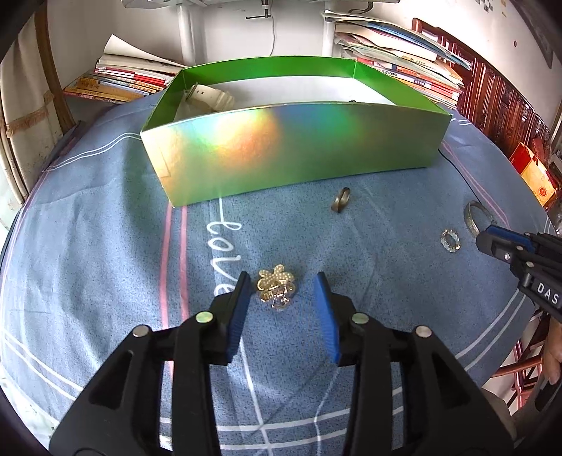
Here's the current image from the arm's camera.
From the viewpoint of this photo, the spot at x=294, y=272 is 13.4 centimeters away.
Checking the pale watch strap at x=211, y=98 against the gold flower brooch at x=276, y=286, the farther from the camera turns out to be the pale watch strap.
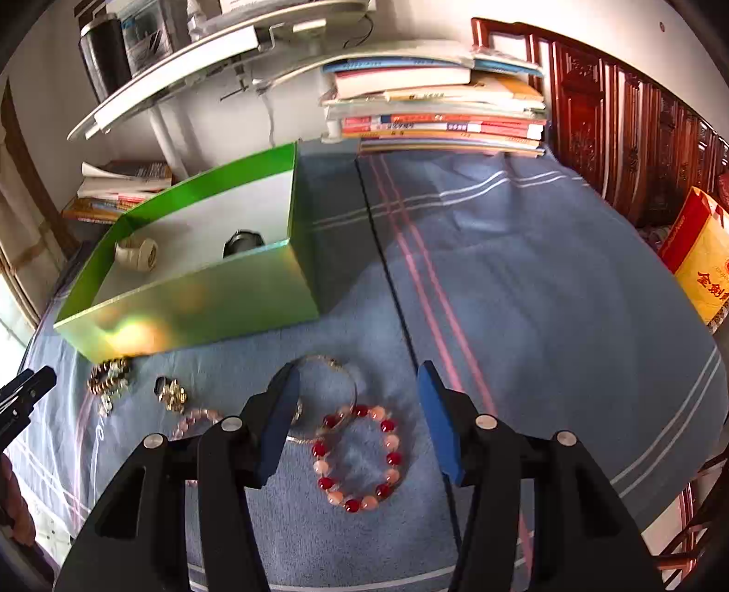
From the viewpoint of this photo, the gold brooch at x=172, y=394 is 16.5 centimeters away.
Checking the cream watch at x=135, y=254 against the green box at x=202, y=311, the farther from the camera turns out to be the cream watch.
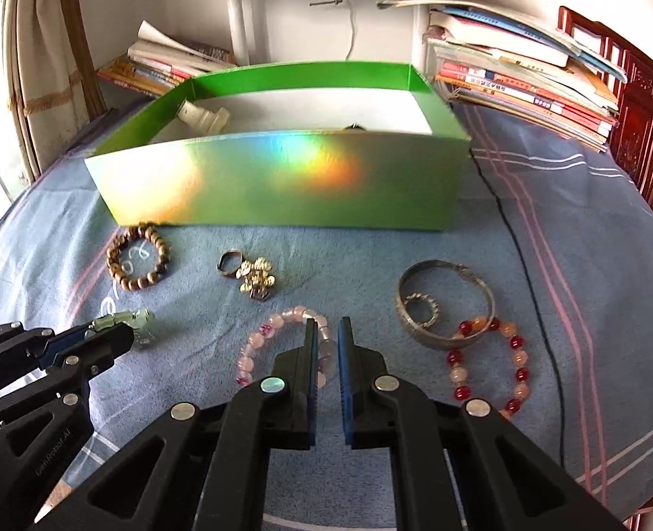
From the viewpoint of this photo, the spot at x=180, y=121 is 27.9 centimeters away.
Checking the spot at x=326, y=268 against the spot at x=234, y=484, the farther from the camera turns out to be the spot at x=326, y=268.
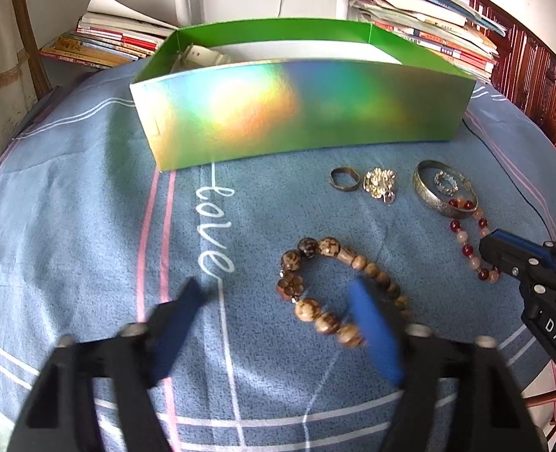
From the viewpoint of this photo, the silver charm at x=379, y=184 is 15.2 centimeters away.
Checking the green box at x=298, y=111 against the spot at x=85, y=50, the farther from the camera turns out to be the spot at x=85, y=50.
